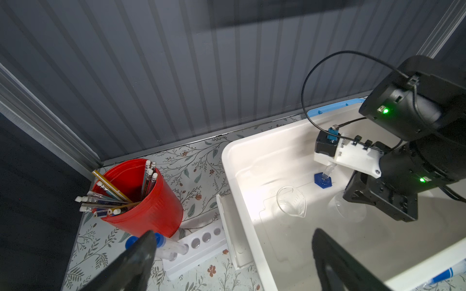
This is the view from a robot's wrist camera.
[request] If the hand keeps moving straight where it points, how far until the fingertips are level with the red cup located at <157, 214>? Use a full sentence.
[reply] The axial distance from the jaws to the red cup located at <157, 214> is 15.0cm.
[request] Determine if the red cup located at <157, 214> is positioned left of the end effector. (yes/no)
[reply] Yes
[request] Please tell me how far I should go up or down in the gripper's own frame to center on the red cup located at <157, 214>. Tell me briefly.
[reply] Move 14.7cm down.
